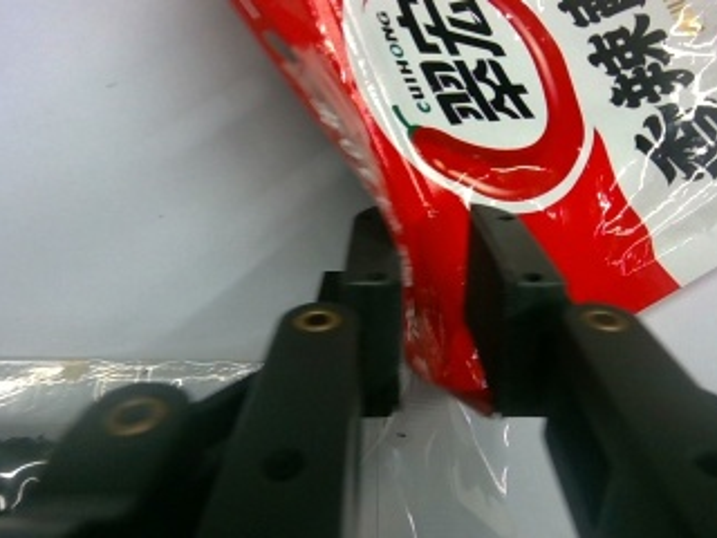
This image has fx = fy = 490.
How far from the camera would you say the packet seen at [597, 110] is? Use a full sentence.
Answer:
Judging by eye, the packet seen at [597, 110] is 13.1 cm from the camera.
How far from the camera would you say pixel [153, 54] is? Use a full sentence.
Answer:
Judging by eye, pixel [153, 54] is 12.2 cm from the camera.
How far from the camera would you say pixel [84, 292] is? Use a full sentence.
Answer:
Judging by eye, pixel [84, 292] is 10.6 cm from the camera.
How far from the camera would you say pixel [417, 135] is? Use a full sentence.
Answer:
Judging by eye, pixel [417, 135] is 11.9 cm from the camera.
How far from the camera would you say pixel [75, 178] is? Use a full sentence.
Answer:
Judging by eye, pixel [75, 178] is 11.2 cm from the camera.
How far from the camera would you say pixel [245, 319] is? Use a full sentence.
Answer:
Judging by eye, pixel [245, 319] is 11.0 cm from the camera.
